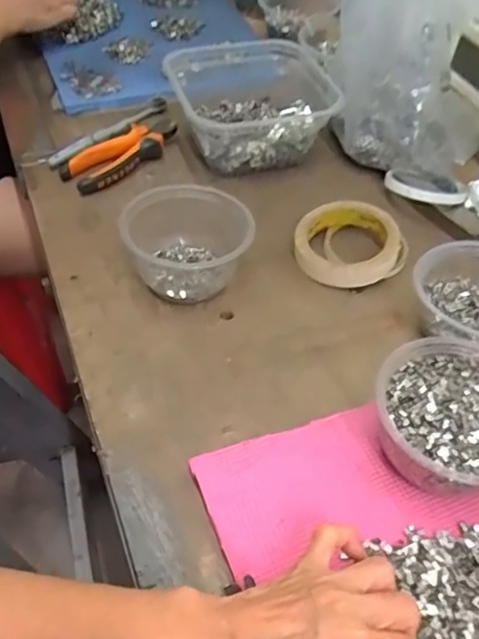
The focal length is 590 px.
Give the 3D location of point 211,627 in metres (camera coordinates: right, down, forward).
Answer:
(-0.015, 0.160, 0.297)

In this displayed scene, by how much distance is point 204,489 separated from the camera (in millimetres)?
410

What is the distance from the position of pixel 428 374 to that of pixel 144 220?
11.06 inches

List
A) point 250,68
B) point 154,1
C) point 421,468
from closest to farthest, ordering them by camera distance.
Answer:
point 421,468
point 250,68
point 154,1

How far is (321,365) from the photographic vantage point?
509 mm

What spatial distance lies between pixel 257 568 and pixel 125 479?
11.4 cm

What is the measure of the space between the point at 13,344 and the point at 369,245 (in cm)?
89.4

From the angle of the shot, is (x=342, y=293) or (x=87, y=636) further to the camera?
(x=342, y=293)

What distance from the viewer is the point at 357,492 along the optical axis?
41.6cm

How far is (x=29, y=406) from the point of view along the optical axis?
0.919 meters

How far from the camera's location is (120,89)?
764mm

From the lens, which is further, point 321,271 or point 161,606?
point 321,271

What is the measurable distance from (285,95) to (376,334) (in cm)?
38.0

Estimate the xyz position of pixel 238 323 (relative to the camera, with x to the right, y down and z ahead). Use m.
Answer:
(-0.001, 0.004, 0.532)

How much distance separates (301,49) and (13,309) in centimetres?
81.5

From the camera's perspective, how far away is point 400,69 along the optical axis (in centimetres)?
67.4

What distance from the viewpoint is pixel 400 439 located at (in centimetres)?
39.3

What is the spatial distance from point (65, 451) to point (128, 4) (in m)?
0.730

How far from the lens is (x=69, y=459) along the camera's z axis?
1.001m

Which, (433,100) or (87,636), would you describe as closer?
(87,636)

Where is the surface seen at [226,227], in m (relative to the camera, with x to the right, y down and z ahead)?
(-0.013, -0.087, 0.571)

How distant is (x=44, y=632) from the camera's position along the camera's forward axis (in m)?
0.299

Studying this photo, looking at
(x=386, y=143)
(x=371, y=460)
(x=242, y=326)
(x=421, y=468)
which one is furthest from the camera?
(x=386, y=143)
